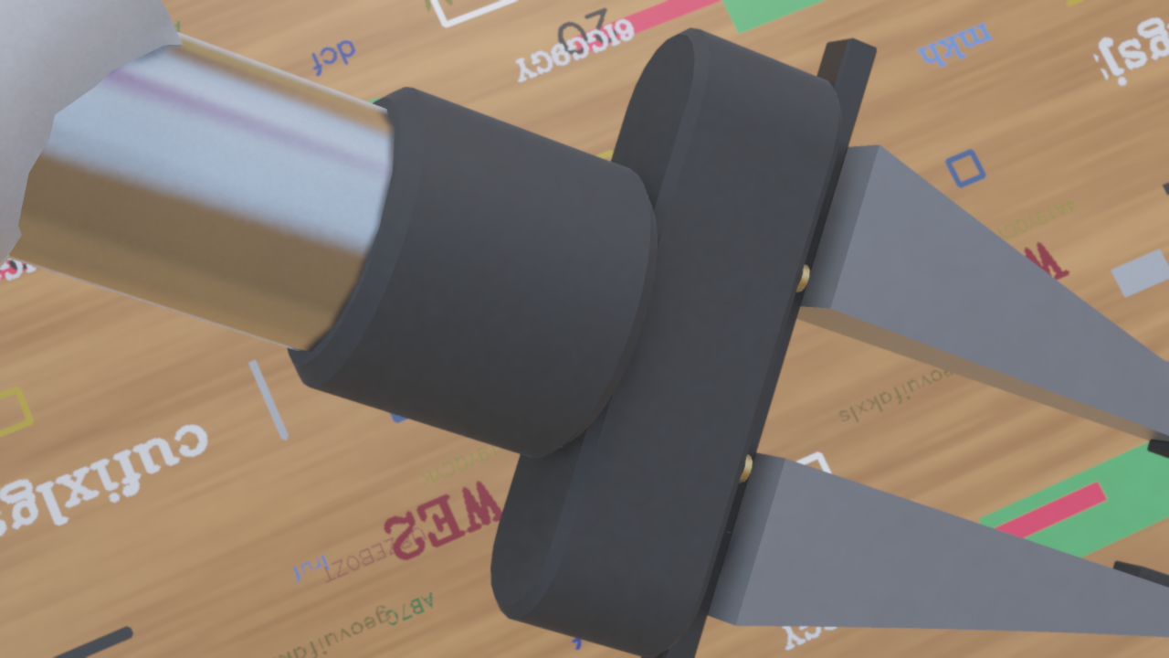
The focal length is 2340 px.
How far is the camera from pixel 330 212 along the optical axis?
1.180ft

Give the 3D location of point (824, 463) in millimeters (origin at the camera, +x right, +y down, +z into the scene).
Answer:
(74, 42, 724)

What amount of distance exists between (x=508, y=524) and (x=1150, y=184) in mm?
417

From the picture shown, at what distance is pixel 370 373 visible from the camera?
37.0 centimetres

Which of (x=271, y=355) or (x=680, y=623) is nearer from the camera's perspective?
(x=680, y=623)

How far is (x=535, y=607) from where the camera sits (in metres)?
0.387

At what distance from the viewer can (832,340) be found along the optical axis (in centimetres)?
73.5

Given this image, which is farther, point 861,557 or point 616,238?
point 861,557

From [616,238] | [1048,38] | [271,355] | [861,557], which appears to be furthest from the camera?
[1048,38]

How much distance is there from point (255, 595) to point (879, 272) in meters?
0.338

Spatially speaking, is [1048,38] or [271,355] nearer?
[271,355]

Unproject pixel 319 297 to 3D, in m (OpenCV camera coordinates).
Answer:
(-0.041, -0.005, 0.364)

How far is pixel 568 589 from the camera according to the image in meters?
0.385

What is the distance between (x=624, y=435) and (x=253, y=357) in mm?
343

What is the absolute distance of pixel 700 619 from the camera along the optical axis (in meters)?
0.404

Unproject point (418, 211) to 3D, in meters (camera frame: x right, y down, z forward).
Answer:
(-0.025, -0.018, 0.360)

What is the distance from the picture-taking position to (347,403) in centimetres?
71.2

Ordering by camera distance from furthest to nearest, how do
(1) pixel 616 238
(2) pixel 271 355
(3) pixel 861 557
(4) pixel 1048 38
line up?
(4) pixel 1048 38
(2) pixel 271 355
(3) pixel 861 557
(1) pixel 616 238

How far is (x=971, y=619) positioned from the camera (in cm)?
41.6

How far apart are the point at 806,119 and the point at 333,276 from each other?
0.088 metres

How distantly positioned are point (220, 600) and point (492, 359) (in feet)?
1.127

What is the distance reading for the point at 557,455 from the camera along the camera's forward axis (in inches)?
15.49

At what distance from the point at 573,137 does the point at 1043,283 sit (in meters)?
0.340
